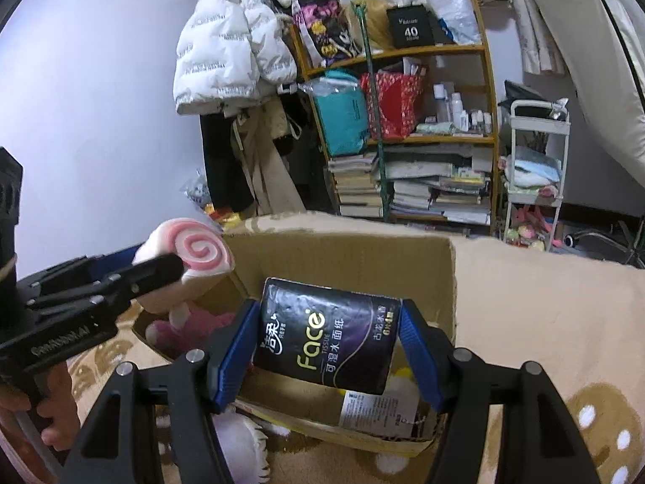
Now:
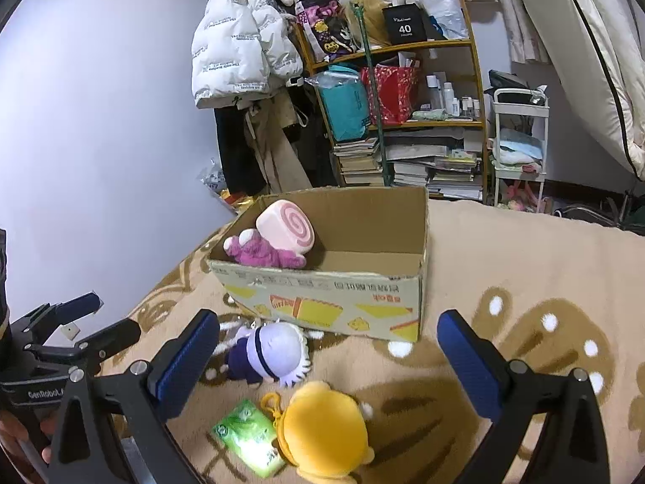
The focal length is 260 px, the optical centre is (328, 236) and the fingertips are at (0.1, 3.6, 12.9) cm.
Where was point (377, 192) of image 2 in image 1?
[382, 243]
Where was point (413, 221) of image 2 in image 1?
[433, 289]
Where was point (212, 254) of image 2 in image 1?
[136, 327]
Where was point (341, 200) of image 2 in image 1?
[335, 251]
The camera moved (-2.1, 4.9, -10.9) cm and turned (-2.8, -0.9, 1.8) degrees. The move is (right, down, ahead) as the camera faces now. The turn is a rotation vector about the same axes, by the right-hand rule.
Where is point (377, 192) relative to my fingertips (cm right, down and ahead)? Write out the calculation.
In image 1: (382, 243)
Lens distortion: small
With the camera's turn undone = (382, 243) rotated by (2.8, 0.9, -1.8) degrees = (386, 229)
Parallax in y = 229 − 192 = 37 px
Pixels from centre = 229 − 236 = -7 px
Depth = (focal length × move down − pixels from centre × move ahead) ÷ parallax = (260 × 4.9 − (-7) × (-10.9)) ÷ 37 = (1274 − 76.3) ÷ 37 = 1197.7 ÷ 37 = 32.4 cm
Right of the camera ≈ 6.2 cm
Down from the camera ≈ -5.7 cm
From the fingertips = (right, down, depth) − fingertips = (6.2, -5.7, 32.4) − (0.1, 3.6, 12.9) = (6.1, -9.3, 19.5) cm
Between the fingers? no
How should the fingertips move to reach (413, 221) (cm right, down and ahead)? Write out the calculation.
In image 1: (433, 289)
Lens distortion: small
With the camera's turn undone = (433, 289) rotated by (2.8, 0.9, -1.8) degrees = (438, 273)
Parallax in y = 273 − 221 = 52 px
Pixels from centre = 273 − 236 = 37 px
Depth = (focal length × move down − pixels from centre × move ahead) ÷ parallax = (260 × 4.9 − 37 × (-10.9)) ÷ 52 = (1274 − (-403.3)) ÷ 52 = 1677.3 ÷ 52 = 32.3 cm
Right of the camera ≈ 11.0 cm
Down from the camera ≈ -2.0 cm
From the fingertips = (right, down, depth) − fingertips = (11.0, -2.0, 32.3) − (0.1, 3.6, 12.9) = (10.9, -5.6, 19.4) cm
Between the fingers? no
